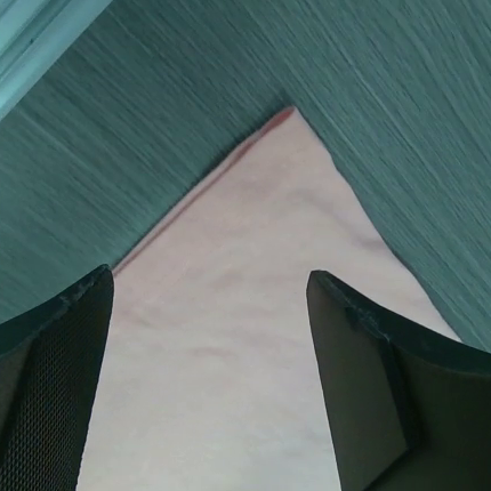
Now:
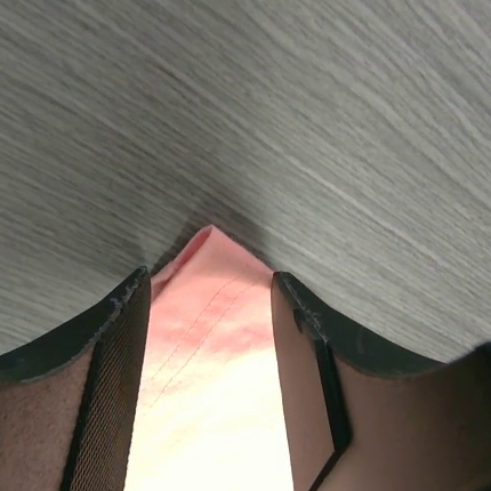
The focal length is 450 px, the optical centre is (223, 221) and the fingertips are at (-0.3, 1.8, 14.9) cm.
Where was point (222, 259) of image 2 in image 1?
[293, 137]
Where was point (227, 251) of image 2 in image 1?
[299, 133]
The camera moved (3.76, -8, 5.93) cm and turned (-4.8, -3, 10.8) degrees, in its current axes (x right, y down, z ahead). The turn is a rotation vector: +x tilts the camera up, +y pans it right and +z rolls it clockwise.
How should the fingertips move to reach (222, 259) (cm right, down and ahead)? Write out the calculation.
In image 1: (293, 137)
Lens distortion: small
Corrected for the turn = (293, 137) rotated by (4.8, 3, -10.8) degrees = (298, 82)
Disparity in y = 82 - 259 = -177 px
Pixels from centre = 82 - 221 = -139 px
Depth = (focal length * move down - pixels from centre * move ahead) / disparity = (450 * (-8) - (-139) * 5.93) / (-177) = (-3600 - (-824.27)) / (-177) = -2775.73 / (-177) = 15.7 cm
Right of the camera = (x - centre x) * depth / focal length = (222 - 223) * 15.7 / 450 = 0.0 cm
Down from the camera = (y - centre y) * depth / focal length = (259 - 221) * 15.7 / 450 = 1.3 cm
From the fingertips = (right, down, depth) - fingertips = (0.0, 1.3, 15.7) - (-0.3, 1.8, 14.9) = (0.3, -0.5, 0.8) cm
Between the fingers? maybe
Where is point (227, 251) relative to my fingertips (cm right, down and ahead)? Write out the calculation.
In image 1: (299, 133)
Lens distortion: small
Corrected for the turn = (299, 133) rotated by (4.8, 3, -10.8) degrees = (303, 77)
Disparity in y = 77 - 251 = -174 px
Pixels from centre = 77 - 221 = -144 px
Depth = (focal length * move down - pixels from centre * move ahead) / disparity = (450 * (-8) - (-144) * 5.93) / (-174) = (-3600 - (-853.92)) / (-174) = -2746.08 / (-174) = 15.8 cm
Right of the camera = (x - centre x) * depth / focal length = (227 - 223) * 15.8 / 450 = 0.1 cm
Down from the camera = (y - centre y) * depth / focal length = (251 - 221) * 15.8 / 450 = 1.1 cm
From the fingertips = (right, down, depth) - fingertips = (0.1, 1.1, 15.8) - (-0.3, 1.8, 14.9) = (0.4, -0.7, 0.9) cm
Between the fingers? maybe
